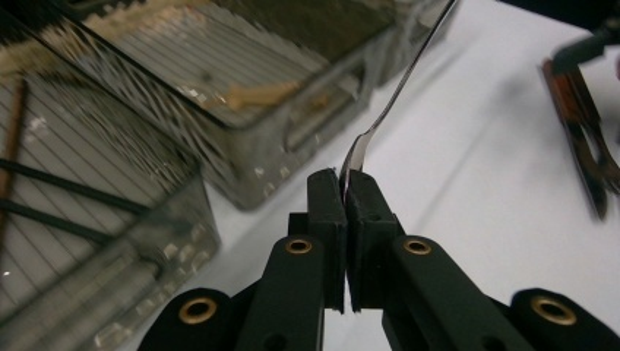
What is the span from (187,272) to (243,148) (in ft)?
0.246

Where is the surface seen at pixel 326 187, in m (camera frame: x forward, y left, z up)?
(0.098, -0.005, -0.004)

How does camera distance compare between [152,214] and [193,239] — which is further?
[193,239]

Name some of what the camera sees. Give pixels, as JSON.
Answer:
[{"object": "slim metal utensil", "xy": [398, 88]}]

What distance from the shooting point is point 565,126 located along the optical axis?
280mm

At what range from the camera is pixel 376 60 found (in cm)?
23.4

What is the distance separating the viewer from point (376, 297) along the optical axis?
0.080m

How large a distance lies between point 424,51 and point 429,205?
0.196 metres

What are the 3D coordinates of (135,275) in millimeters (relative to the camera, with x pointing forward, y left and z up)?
(132, 73, -42)

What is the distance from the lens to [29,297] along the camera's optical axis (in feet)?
0.317

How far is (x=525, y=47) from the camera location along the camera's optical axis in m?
0.366

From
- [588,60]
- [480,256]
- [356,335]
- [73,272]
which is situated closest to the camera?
[73,272]

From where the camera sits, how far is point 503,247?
0.208 meters

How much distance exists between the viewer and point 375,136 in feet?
0.846

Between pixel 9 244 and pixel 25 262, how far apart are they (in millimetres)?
17

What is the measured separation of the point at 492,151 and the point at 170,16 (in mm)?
347

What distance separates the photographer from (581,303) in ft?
0.625

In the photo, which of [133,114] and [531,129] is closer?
[133,114]
